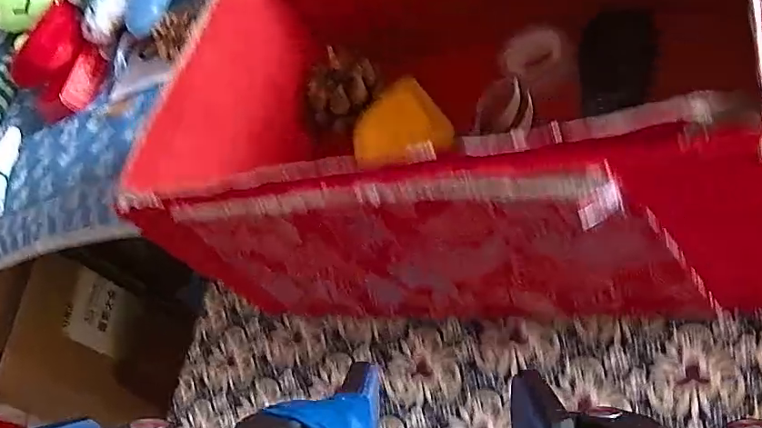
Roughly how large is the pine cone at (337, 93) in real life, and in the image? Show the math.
True size ≈ 5.5 cm
Edges: (319, 131), (357, 55)
Size in pixels = sqrt((357 - 319)^2 + (131 - 55)^2) = 85 px
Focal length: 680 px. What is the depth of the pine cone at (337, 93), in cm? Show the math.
Depth = focal length * true size / size in pixels = 680 * 5.5 / 85 = 44.0 cm
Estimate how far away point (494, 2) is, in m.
0.387
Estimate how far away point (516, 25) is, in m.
0.400
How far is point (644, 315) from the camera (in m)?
0.286
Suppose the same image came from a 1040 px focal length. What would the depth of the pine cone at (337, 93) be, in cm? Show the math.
Depth = focal length * true size / size in pixels = 1040 * 5.5 / 85 = 67.3 cm
